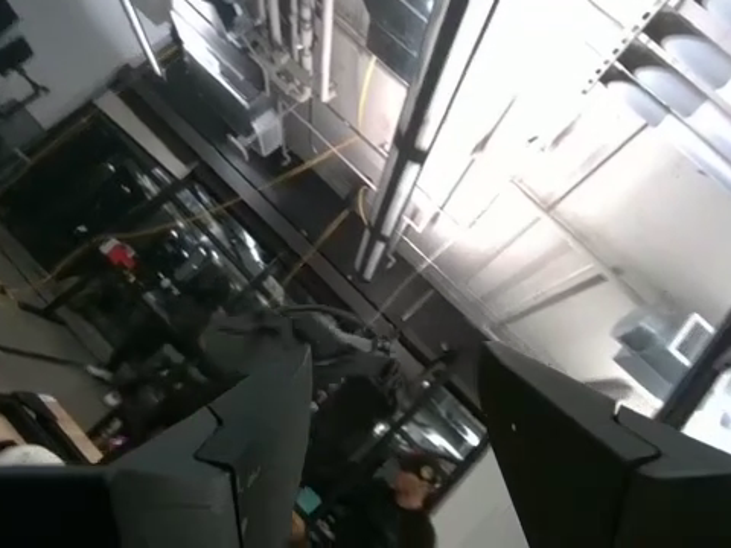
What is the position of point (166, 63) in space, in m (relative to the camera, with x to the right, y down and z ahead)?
(-1.947, -2.065, 4.784)

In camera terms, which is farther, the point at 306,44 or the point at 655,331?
the point at 306,44

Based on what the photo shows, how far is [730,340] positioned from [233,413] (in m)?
0.95

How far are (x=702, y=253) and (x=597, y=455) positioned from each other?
2853mm

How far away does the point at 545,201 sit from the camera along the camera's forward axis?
299.6 centimetres

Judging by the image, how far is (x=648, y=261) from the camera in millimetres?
2721

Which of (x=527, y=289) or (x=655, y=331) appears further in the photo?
(x=527, y=289)

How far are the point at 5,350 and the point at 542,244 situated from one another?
3.44 m

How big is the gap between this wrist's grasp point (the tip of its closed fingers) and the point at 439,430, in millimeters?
4520

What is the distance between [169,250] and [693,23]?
160.66 inches

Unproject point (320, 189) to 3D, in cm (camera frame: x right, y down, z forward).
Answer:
(-43.6, -81.5, 477.4)

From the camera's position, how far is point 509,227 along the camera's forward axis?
340.3 centimetres

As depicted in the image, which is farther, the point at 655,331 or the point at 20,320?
the point at 20,320

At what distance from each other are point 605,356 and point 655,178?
168.8 cm

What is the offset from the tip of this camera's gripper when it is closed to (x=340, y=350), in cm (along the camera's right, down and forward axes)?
(-3.6, 6.3, 42.5)

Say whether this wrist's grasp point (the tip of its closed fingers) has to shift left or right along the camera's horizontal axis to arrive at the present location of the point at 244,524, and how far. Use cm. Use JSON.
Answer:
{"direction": "left", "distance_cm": 2.3}

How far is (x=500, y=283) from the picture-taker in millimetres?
3999

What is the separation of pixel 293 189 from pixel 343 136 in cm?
89.5

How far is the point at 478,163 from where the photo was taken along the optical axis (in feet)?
9.94

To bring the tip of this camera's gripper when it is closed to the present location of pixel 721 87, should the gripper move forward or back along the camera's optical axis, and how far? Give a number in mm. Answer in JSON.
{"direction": "forward", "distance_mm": 1312}

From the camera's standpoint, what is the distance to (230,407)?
0.239 feet

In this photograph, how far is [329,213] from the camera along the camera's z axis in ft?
15.53

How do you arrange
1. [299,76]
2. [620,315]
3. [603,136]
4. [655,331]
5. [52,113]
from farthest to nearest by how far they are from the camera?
1. [52,113]
2. [299,76]
3. [620,315]
4. [655,331]
5. [603,136]

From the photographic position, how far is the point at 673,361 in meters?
2.68

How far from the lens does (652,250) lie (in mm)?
2634

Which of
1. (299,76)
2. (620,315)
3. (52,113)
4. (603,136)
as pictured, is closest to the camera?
(603,136)

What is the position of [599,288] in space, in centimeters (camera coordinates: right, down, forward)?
(148.2, 9.2, 314.6)
